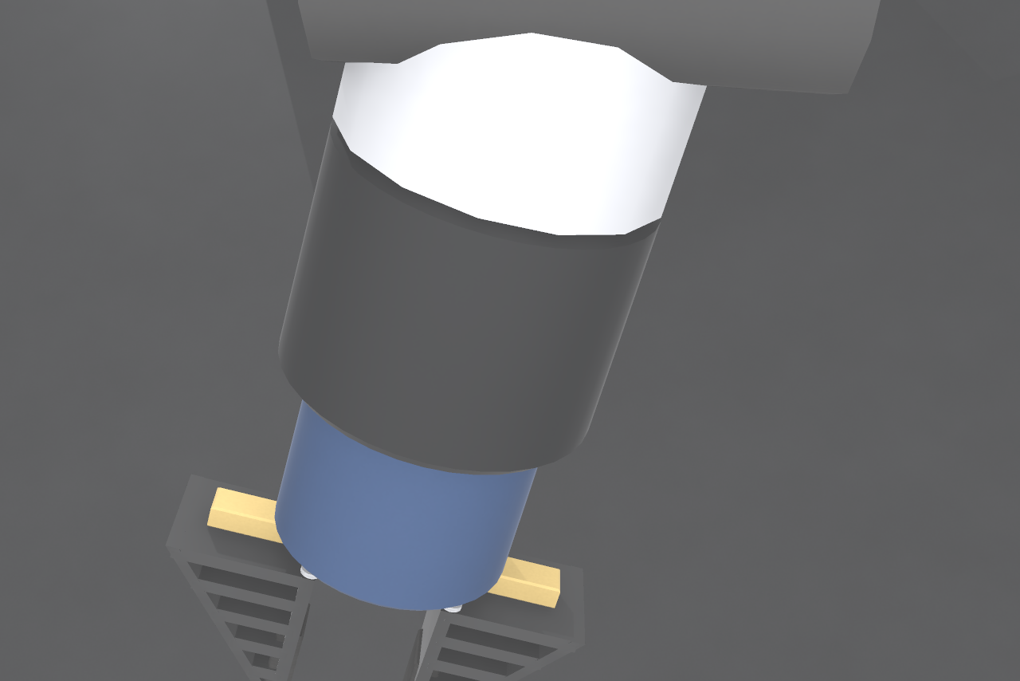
What is the depth value of point (314, 13) (mm)? Answer: 305 mm
So how far away from us is point (701, 490) in this picture (mm)? Answer: 708 mm
between point (21, 544) and point (309, 458) which is further from camera Answer: point (21, 544)
Find the depth of point (747, 92). Report lengths in mm. Answer: 817 mm
How far away from the viewer does point (65, 616) sit (mm)? Answer: 676 mm
How far away from the viewer does point (432, 522) sit (mm)? Answer: 368 mm
Taking depth into account, what's the distance between point (309, 458) and point (432, 522) (mm)? Answer: 32 mm
